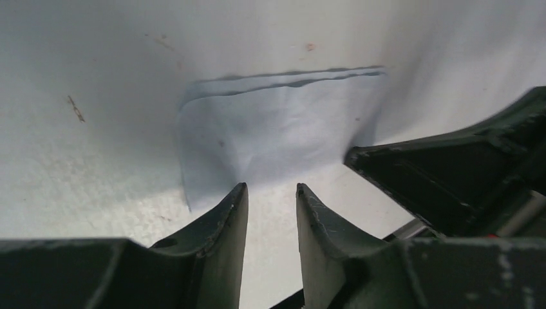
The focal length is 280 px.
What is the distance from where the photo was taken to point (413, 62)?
193 millimetres

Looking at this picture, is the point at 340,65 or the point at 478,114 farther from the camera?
the point at 478,114

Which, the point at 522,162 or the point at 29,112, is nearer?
the point at 29,112

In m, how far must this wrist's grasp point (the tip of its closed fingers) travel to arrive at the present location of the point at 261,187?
0.025

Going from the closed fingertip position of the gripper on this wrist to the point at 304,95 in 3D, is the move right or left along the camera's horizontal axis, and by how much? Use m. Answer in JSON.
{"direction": "right", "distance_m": 0.019}

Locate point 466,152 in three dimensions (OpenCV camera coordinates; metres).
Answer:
(0.112, -0.002, 0.160)

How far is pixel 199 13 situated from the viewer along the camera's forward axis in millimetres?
104

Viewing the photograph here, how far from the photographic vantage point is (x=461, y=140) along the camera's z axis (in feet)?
0.527

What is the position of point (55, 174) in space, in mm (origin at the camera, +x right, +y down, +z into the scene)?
(-84, 7, 105)

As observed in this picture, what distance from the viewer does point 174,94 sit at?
114 mm

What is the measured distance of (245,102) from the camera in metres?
0.135

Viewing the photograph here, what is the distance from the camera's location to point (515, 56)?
0.285m

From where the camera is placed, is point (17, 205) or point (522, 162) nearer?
point (17, 205)

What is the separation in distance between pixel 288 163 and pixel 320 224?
0.296 feet

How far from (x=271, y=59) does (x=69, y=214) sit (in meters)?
0.111

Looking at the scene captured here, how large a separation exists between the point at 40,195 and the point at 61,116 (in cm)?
3.4

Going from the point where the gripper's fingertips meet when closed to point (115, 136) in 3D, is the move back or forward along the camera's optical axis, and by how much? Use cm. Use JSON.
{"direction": "back", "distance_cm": 3.9}

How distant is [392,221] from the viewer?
34.0 centimetres

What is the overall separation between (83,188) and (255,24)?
10.0 centimetres

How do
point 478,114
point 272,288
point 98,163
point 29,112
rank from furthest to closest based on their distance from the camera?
point 478,114 > point 272,288 > point 98,163 > point 29,112

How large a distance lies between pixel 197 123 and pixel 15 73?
0.062 meters

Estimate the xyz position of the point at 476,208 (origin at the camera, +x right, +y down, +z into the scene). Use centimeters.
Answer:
(11.6, 3.1, 15.8)

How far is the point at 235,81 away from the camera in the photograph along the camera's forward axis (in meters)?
0.127

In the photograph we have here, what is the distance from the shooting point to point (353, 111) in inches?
7.26

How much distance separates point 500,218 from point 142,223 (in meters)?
0.188

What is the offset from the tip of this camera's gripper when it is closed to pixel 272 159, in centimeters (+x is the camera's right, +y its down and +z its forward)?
(0.0, -1.5, 1.7)

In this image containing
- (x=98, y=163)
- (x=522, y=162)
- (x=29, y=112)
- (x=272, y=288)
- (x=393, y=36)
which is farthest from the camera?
(x=272, y=288)
